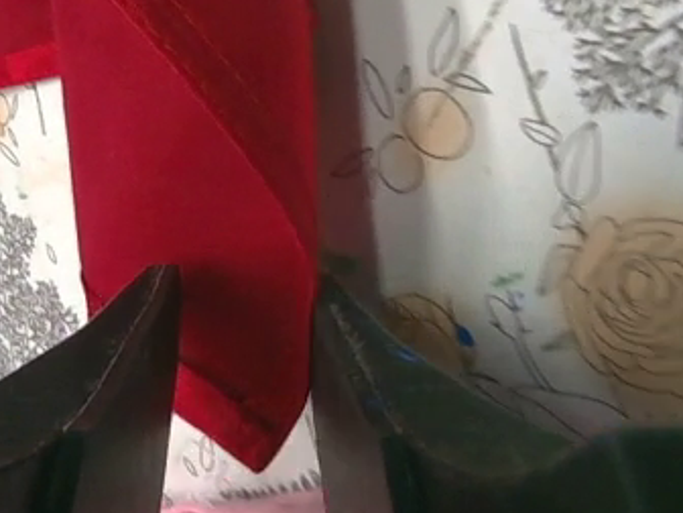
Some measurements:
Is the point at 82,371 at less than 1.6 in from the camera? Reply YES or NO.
NO
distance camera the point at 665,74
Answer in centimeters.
11.2 cm
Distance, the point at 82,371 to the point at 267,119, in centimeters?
5.6 cm
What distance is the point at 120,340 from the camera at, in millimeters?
102 mm
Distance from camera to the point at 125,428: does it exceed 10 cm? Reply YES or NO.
NO
